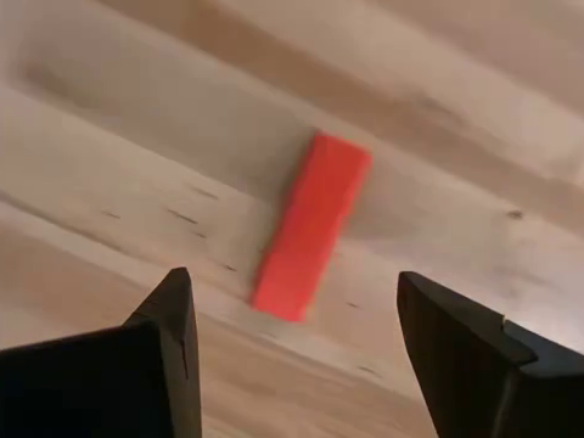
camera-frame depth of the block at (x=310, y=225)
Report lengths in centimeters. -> It's roughly 17.5 cm from the lens.
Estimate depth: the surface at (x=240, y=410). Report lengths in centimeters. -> Approximately 19.8 cm.
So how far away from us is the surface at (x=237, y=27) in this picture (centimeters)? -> The camera is 16.0 cm from the surface at (x=237, y=27).
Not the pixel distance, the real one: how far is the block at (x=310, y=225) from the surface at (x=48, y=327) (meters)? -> It's about 0.134 m.
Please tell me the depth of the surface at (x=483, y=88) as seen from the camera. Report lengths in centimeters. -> Its depth is about 16.4 cm.
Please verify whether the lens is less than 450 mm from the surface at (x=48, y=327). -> yes
